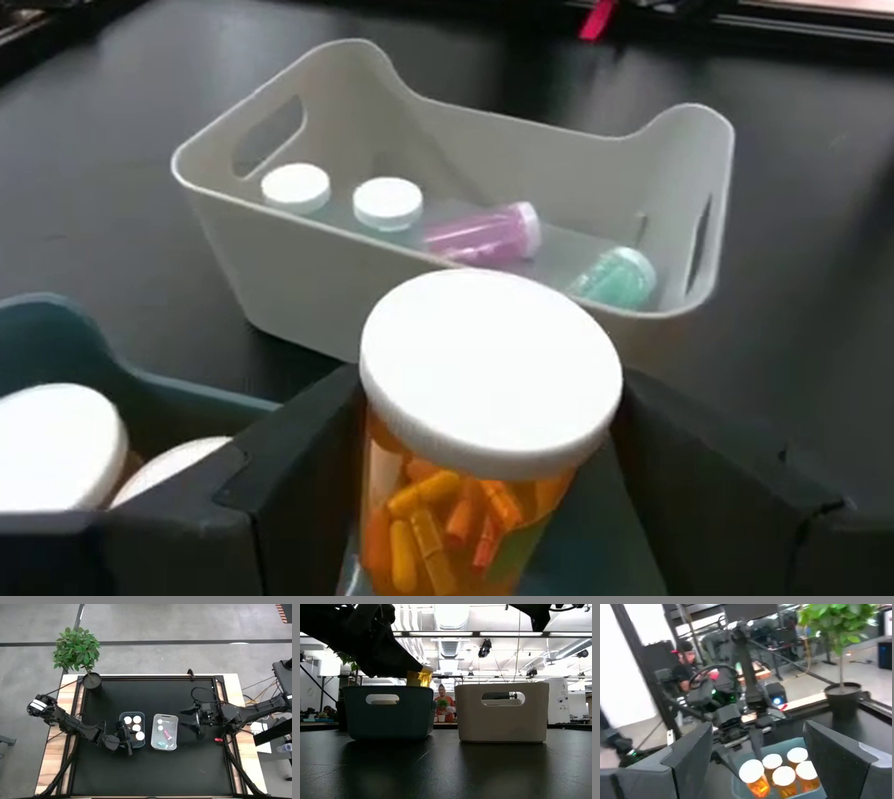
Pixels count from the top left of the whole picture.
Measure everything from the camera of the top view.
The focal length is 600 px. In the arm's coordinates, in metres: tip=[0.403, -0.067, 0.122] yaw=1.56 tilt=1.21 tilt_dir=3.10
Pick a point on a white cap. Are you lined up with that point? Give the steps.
White cap: at (485, 379)
Spot straight below the gripper: (491, 391)
Gap right in the image ≈ -0.003 m
Gap up in the image ≈ -0.010 m (measured in the arm's xy plane; from this camera angle, the point appears above the landing spot)
Image right, in the arm's axes = (cos(yaw), sin(yaw)) = (cos(1.56), sin(1.56)) = (0.011, 1.000)
Image up, in the arm's axes = (-sin(yaw), cos(yaw)) = (-1.000, 0.011)
Move = gap right × image right + gap up × image up = -0.003 × (0.011, 1.000) + (-0.010) × (-1.000, 0.011) = (0.010, -0.003) m
Target = tip + move = (0.403, -0.067) + (0.010, -0.003) = (0.413, -0.070) m
Length of the move = √(0.010² + (-0.003)²) = 0.010 m
Lined up (within 0.02 m)? 0.010 < 0.02, so yes
